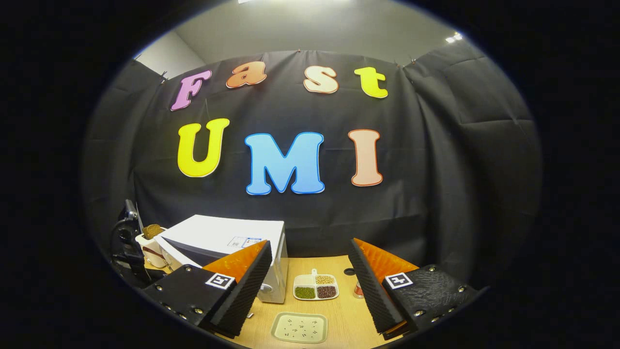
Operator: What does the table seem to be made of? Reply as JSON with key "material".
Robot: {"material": "wood"}
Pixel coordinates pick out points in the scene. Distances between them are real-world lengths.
Operator: What distance separates the point at <421, 85> from the point at <397, 85>?
Robot: ~168 mm
Operator: Please compute the straight-line distance between the point at <380, 91> and the point at <339, 211>.
Robot: ~759 mm
Operator: Can you measure the point at <355, 199> to the point at <219, 89>?
Robot: ~938 mm
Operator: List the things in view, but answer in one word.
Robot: Letters
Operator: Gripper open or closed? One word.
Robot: Open
Operator: Please determine how far apart the point at <230, 83> and the divided dish seen at <316, 287> are.
Robot: ~1119 mm
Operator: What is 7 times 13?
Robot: 7 times 13 is 91.
